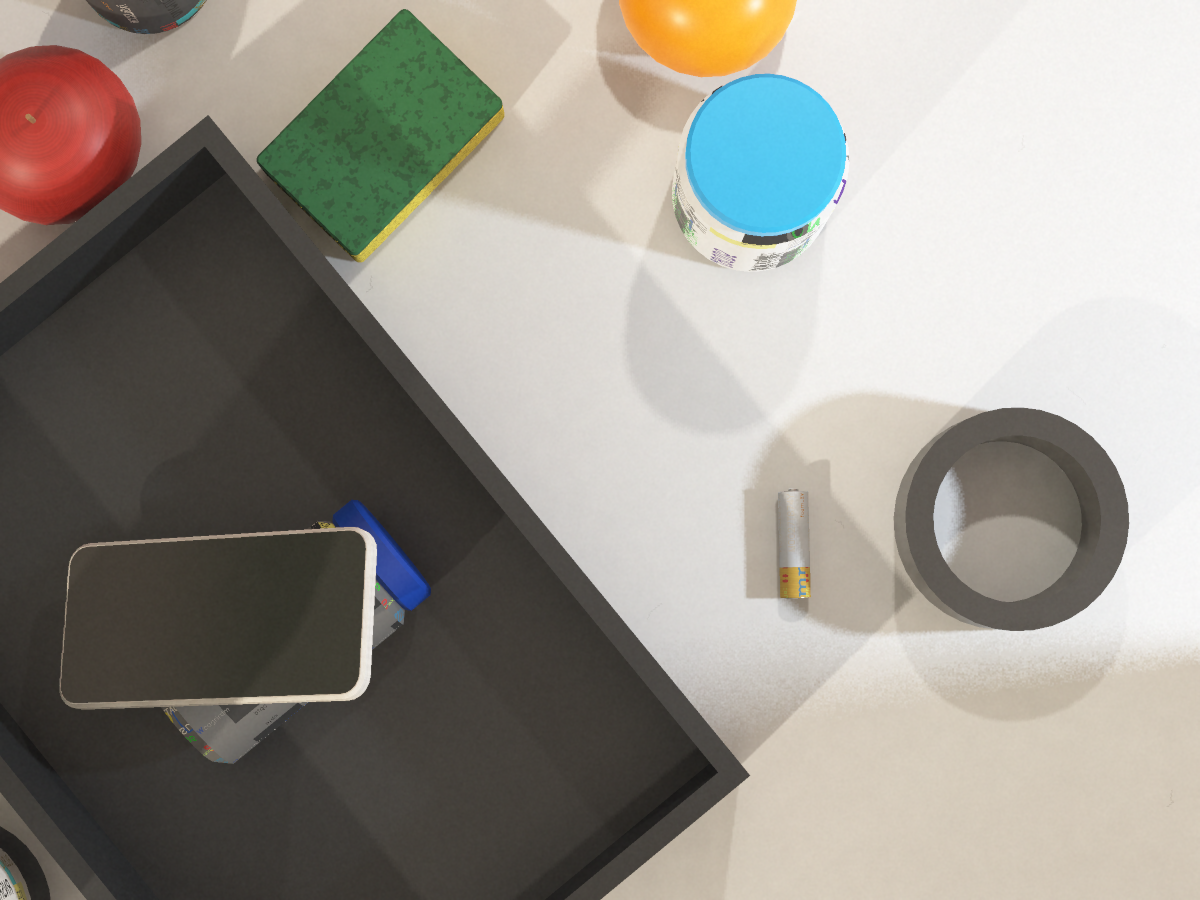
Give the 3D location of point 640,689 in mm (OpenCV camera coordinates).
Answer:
(19, 112, 1235)

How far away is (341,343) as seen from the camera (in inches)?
48.98

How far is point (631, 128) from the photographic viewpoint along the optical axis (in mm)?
1253

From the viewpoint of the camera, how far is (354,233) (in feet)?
3.990

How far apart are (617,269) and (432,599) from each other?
0.179m

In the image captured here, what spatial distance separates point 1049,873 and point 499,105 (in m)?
0.440

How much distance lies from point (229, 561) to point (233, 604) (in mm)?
20

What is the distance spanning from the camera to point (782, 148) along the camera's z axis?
3.707 ft

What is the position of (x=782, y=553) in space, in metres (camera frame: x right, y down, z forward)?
(0.085, 0.048, 1.230)

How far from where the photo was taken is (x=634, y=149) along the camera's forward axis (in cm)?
125.2

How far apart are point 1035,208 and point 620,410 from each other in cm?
21.9

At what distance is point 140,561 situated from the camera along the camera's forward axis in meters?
1.188

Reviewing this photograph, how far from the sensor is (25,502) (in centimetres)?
124.0

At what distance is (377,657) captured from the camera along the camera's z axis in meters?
1.236

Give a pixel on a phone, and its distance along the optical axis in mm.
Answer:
(220, 620), 1164 mm
